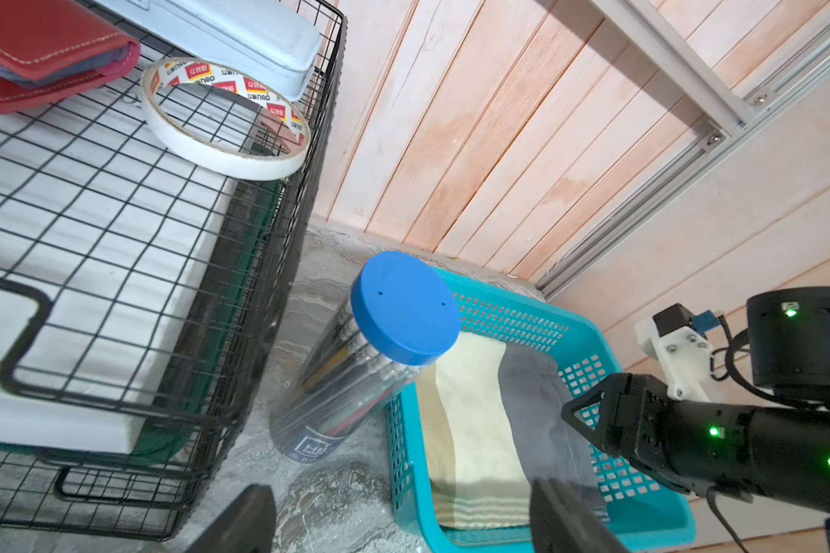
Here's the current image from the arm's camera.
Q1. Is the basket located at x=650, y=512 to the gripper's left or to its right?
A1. right

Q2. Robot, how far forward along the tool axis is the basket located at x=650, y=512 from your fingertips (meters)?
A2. 0.186

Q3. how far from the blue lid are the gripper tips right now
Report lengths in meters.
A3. 0.112

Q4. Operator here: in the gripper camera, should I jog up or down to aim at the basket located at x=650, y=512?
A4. down

